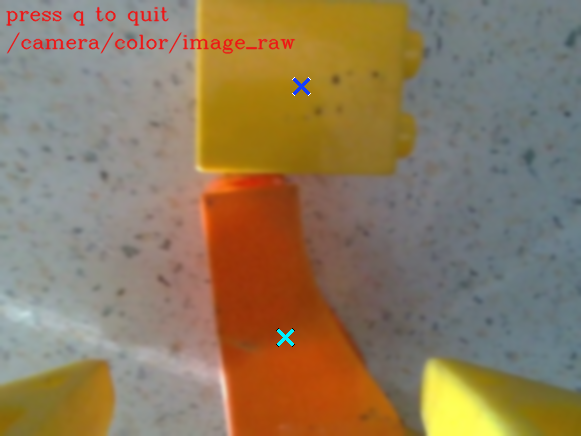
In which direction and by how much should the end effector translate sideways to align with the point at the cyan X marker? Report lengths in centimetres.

right 0.5 cm

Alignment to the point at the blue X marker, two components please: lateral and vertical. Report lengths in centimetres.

right 0.6 cm; up 6.0 cm

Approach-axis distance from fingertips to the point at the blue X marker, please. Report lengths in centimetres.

1.4 cm

